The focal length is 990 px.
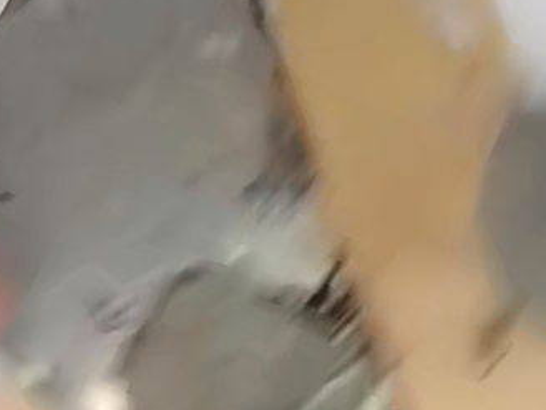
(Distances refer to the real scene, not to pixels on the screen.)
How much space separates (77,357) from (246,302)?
0.381 feet

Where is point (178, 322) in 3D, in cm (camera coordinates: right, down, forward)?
(-6.2, 7.7, 64.8)

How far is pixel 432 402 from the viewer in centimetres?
67.6

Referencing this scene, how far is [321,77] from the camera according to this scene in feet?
2.334

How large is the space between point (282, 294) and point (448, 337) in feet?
0.391

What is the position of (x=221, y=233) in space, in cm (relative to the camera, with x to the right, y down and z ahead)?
(-3.5, 1.9, 66.9)

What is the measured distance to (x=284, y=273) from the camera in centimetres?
67.6

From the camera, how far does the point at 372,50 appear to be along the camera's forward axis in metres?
0.706

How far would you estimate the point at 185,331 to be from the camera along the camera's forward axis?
0.649 metres

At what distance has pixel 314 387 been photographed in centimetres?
64.6

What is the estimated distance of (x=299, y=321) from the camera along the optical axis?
64.9 cm

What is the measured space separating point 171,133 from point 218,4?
9.6cm

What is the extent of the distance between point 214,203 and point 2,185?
142mm

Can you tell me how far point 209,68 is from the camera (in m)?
0.663

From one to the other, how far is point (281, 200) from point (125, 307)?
0.421ft

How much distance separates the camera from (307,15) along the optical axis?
27.79 inches

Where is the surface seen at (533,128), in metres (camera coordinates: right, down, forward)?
(0.181, -0.054, 0.713)

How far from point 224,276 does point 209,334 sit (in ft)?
0.128
